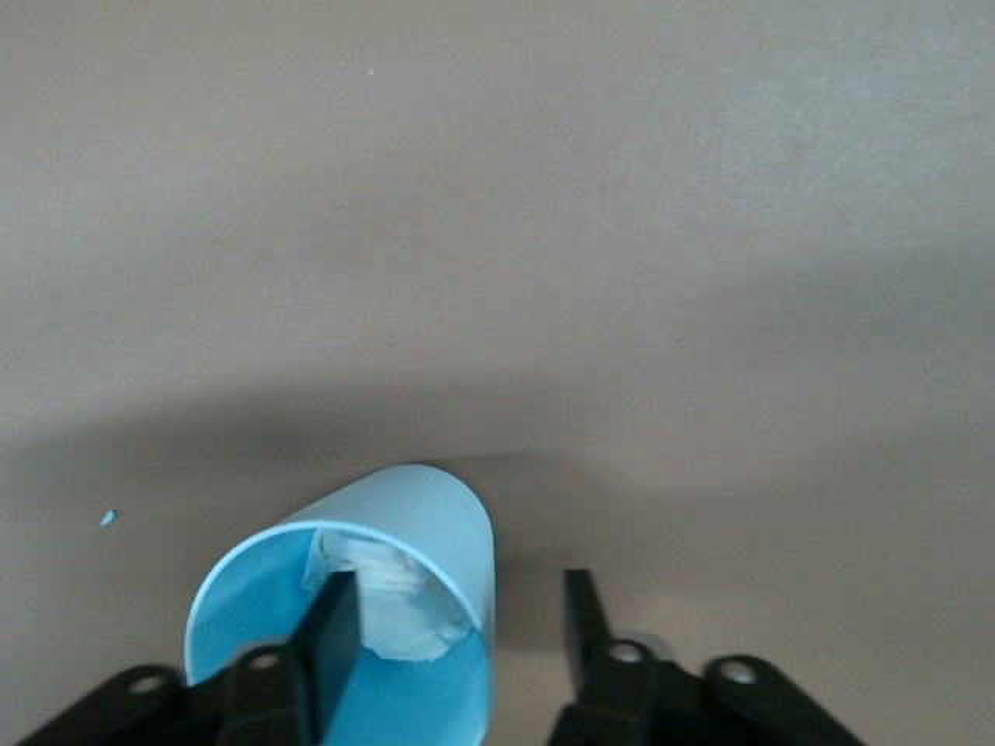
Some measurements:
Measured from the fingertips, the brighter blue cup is 3.3 centimeters away.
